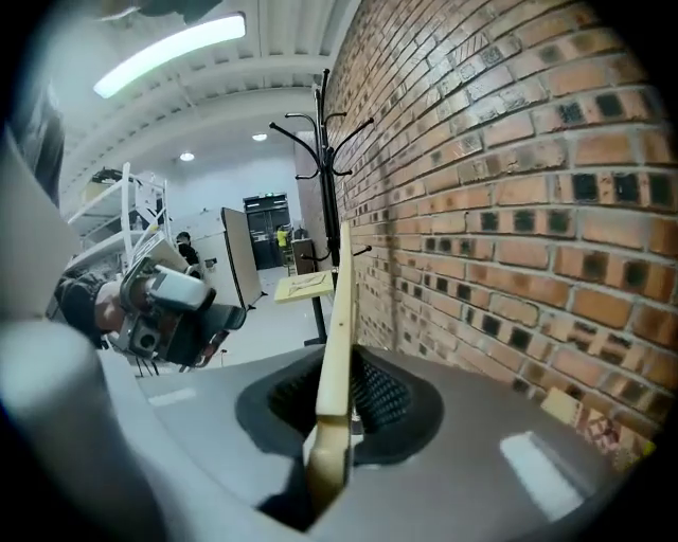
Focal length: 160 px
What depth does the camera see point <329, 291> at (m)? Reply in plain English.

Around 1.118 m.

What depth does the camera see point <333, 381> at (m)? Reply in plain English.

Around 0.083 m.

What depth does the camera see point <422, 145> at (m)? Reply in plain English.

Around 0.383 m.

